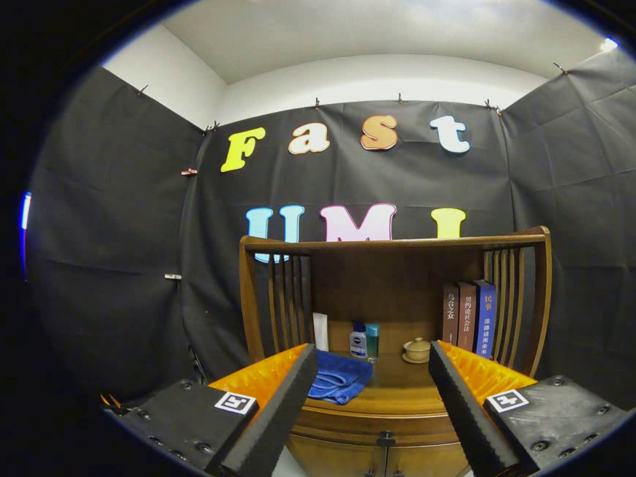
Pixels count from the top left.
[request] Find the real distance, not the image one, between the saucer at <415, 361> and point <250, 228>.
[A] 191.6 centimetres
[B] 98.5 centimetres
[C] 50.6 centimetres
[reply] B
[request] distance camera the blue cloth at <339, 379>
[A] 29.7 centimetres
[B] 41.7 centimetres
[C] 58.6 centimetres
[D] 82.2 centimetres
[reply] B
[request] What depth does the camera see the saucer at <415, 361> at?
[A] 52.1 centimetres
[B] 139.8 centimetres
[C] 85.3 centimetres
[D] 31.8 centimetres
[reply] A
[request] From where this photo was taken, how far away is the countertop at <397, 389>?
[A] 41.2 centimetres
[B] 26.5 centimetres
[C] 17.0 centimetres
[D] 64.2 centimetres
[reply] A
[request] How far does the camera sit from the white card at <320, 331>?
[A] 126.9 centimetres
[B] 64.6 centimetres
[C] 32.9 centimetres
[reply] B
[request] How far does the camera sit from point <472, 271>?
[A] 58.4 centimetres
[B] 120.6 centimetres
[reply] A
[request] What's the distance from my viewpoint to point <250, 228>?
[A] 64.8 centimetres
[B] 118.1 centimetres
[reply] B
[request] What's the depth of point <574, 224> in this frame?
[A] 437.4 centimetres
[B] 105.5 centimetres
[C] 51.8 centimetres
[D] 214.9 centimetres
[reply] C
